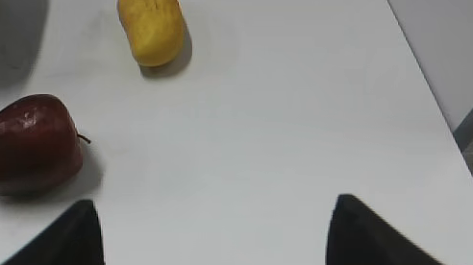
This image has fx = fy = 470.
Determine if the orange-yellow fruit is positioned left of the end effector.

Yes

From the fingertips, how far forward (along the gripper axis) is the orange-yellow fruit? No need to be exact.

Roughly 37 cm.

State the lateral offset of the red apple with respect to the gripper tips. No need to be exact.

Best guess: 14 cm to the left.

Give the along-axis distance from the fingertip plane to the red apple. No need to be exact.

It's 22 cm.

